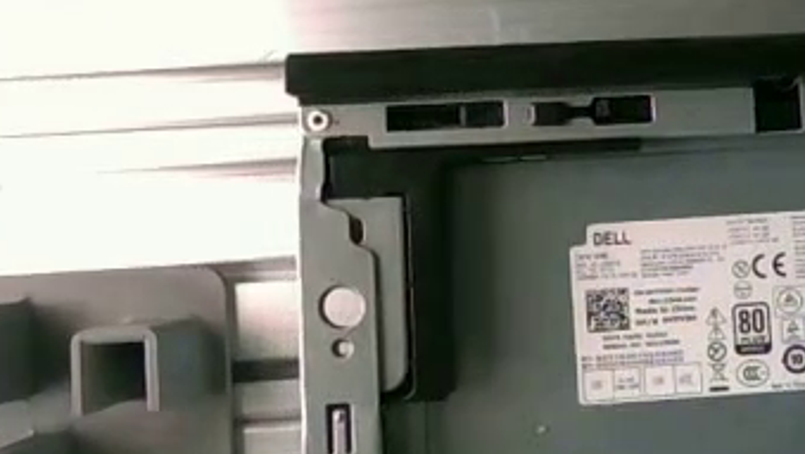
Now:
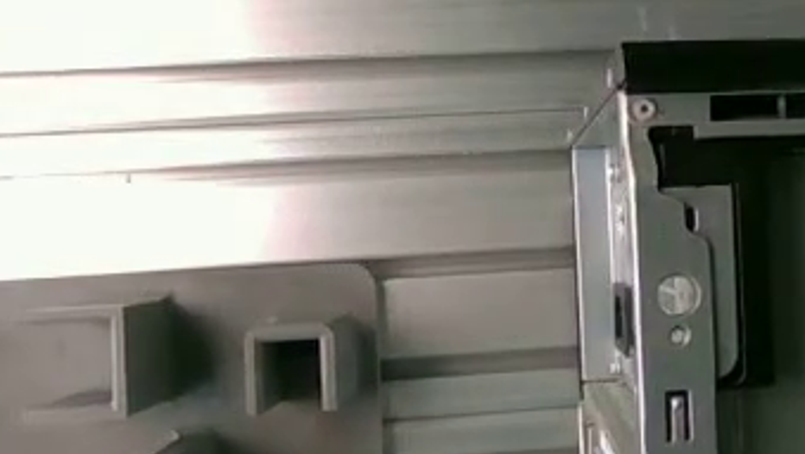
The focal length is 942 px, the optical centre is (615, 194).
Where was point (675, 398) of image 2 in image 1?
[337, 411]
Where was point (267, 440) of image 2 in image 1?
[118, 439]
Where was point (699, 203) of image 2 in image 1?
[366, 215]
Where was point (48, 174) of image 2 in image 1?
out of view
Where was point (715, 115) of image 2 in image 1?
[392, 125]
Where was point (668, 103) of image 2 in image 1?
[342, 114]
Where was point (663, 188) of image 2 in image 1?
[328, 201]
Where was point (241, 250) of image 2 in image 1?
[97, 254]
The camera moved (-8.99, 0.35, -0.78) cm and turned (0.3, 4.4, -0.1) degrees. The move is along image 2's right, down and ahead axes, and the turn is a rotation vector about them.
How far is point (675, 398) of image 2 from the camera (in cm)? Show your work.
Match in image 1: (337, 411)
Lens distortion: small
Without the rotation = (337, 411) rotated by (-0.3, -4.4, 0.1) degrees = (256, 421)
Shift in x = 256 - 675 = -419 px
Pixels from centre = 256 - 615 = -359 px
Depth = (focal length · move right - pixels from centre · move ahead) / shift = (942 · (-8.99) - (-359) · (-0.78)) / (-419) = (-8468.58 - 280.02) / (-419) = -8748.6 / (-419) = 20.9 cm
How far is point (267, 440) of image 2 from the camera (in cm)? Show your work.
Match in image 1: (118, 439)
Lens distortion: small
Without the rotation = (118, 439) rotated by (-0.3, -4.4, 0.1) degrees = (20, 455)
Shift in x = 20 - 267 = -247 px
Pixels from centre = 20 - 615 = -595 px
Depth = (focal length · move right - pixels from centre · move ahead) / shift = (942 · (-8.99) - (-595) · (-0.78)) / (-247) = (-8468.58 - 464.1) / (-247) = -8932.68 / (-247) = 36.2 cm
